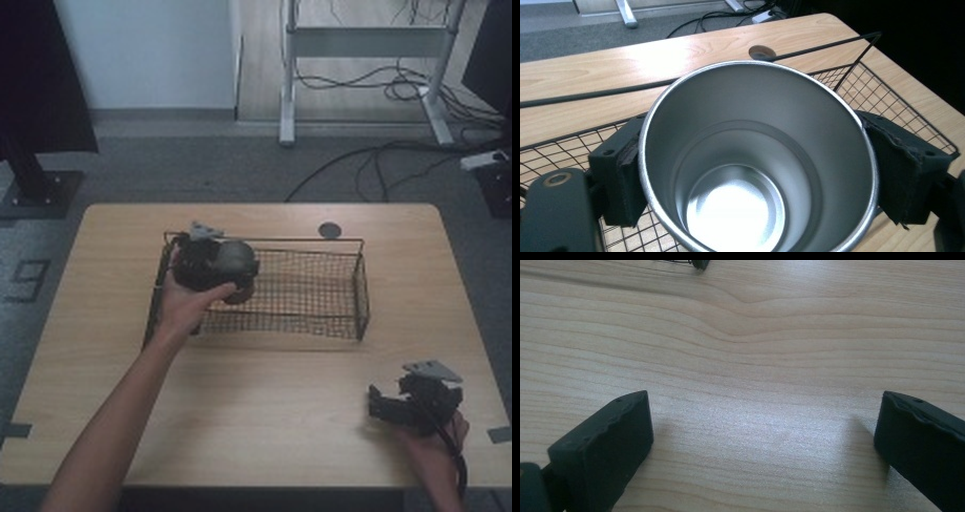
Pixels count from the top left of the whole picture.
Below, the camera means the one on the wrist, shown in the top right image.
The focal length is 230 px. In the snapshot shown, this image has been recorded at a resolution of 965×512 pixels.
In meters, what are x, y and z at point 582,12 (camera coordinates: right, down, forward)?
(-0.976, -0.696, 1.377)

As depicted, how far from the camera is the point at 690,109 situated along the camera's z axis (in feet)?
0.29

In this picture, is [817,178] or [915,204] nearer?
[915,204]

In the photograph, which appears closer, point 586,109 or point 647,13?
point 586,109

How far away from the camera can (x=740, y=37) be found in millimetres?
409

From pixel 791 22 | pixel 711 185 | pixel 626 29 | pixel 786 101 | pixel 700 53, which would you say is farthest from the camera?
pixel 626 29

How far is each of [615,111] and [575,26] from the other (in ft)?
4.67

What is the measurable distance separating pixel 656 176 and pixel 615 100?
0.26 m

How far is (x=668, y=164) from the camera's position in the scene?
0.09 m

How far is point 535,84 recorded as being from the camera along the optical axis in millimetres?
276

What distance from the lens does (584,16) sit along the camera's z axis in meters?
1.37

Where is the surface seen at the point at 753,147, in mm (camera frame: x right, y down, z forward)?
(6, 11, 119)

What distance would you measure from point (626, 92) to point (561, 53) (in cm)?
139.5

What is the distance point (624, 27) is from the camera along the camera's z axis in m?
1.37

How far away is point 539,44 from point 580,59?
4.073ft

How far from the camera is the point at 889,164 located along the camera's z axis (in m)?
0.07

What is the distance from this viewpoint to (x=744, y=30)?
424mm
